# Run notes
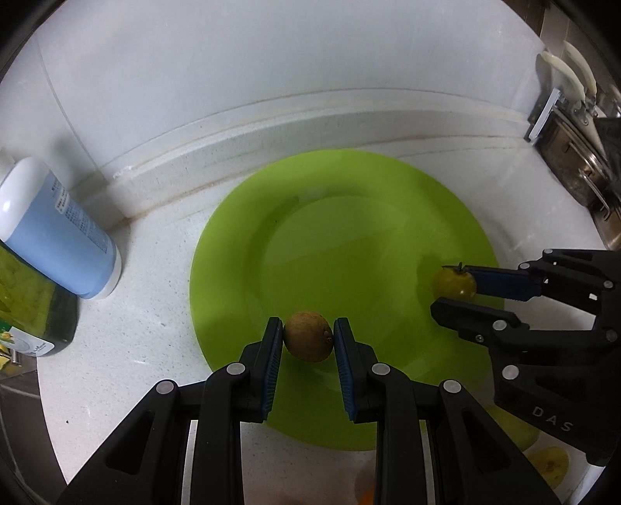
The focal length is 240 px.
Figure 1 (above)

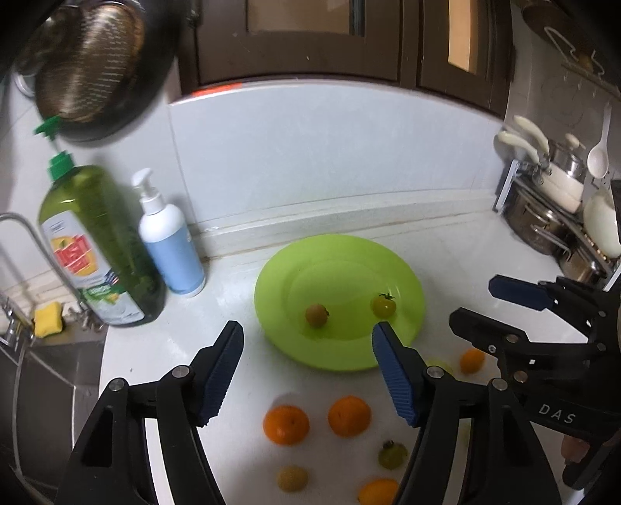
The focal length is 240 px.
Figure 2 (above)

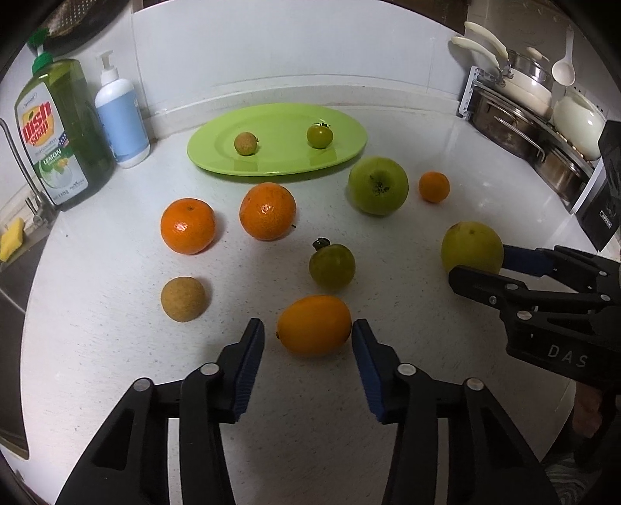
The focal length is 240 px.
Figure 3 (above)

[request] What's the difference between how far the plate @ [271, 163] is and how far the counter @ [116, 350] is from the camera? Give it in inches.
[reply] 4.2 inches
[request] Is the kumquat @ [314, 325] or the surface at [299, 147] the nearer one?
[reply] The kumquat @ [314, 325]
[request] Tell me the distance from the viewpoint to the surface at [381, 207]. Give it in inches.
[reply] 6.9 inches
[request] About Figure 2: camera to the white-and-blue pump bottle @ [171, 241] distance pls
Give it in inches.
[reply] 9.5 inches
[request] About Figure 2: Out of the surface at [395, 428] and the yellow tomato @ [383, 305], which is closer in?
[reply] The surface at [395, 428]
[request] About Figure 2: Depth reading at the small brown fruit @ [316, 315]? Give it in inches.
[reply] 10.5 inches
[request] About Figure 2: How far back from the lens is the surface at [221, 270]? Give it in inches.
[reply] 13.9 inches
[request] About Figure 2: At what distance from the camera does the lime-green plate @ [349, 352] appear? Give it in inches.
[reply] 9.7 inches
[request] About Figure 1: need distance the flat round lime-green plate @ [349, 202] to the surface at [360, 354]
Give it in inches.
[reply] 5.0 inches
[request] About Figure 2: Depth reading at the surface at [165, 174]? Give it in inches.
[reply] 10.6 inches
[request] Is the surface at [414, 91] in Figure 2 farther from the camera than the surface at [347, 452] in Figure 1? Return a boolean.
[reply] True
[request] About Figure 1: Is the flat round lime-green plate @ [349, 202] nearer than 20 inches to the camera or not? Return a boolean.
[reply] True
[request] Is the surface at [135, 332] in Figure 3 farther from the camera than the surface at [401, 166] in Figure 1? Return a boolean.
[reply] False
